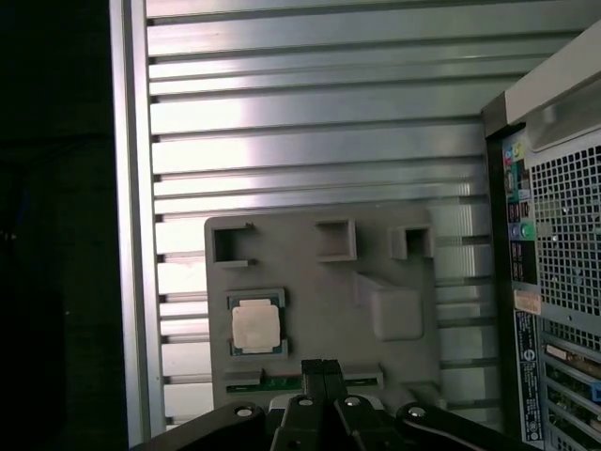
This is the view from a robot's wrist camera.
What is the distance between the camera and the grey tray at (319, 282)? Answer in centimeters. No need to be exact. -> 36 centimeters
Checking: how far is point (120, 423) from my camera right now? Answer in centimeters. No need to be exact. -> 120 centimeters
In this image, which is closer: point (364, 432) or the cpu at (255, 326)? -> Point (364, 432)
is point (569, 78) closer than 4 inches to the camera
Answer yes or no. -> No
